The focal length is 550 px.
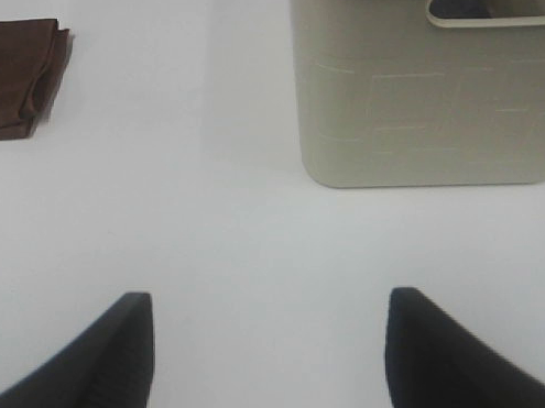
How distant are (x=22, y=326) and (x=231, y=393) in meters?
0.15

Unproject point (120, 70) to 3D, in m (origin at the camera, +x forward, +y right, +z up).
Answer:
(0.553, -0.153, 0.135)

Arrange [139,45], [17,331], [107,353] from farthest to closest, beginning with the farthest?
[139,45] → [17,331] → [107,353]

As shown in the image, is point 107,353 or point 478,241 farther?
point 478,241

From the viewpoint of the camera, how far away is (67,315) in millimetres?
392

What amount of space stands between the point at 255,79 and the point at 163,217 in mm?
181

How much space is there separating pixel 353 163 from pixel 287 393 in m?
0.17

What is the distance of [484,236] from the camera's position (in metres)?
0.42

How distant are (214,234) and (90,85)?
22.4 cm

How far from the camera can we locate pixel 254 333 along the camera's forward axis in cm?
38.1

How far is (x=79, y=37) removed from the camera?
58.8cm

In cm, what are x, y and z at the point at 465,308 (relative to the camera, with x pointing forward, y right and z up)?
(38.9, 13.4, -7.3)

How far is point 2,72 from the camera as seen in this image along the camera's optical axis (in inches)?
21.17

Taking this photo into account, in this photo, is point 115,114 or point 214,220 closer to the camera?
point 214,220

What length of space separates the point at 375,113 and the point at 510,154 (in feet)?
0.38

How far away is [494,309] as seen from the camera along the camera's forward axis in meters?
0.39

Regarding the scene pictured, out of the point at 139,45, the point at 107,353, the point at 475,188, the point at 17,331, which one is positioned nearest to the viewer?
the point at 107,353

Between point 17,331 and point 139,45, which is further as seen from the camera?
point 139,45

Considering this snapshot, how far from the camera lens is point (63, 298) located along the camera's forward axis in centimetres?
40.0

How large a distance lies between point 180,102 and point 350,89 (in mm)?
216

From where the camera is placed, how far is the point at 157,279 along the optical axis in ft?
1.34

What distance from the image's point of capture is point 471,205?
44.2 cm

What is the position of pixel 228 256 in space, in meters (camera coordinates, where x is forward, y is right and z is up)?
(0.418, -0.033, -0.040)
